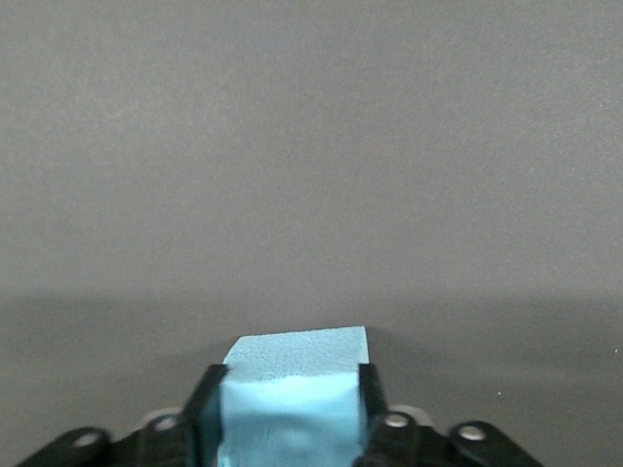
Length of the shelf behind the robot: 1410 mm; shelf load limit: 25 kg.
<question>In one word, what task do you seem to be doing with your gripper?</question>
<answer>Grasping</answer>
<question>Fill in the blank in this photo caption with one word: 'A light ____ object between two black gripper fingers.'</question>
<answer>Blue</answer>
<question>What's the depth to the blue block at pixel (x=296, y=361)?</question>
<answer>approx. 6.3 inches</answer>
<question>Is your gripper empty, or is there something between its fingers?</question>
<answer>There is a light blue object between the gripper's fingers.</answer>
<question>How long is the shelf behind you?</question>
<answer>The shelf behind me is 1410 mm long.</answer>
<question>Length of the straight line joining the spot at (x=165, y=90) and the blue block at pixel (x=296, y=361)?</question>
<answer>approx. 5.5 inches</answer>
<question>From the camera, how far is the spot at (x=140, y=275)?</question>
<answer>approx. 8.2 inches</answer>
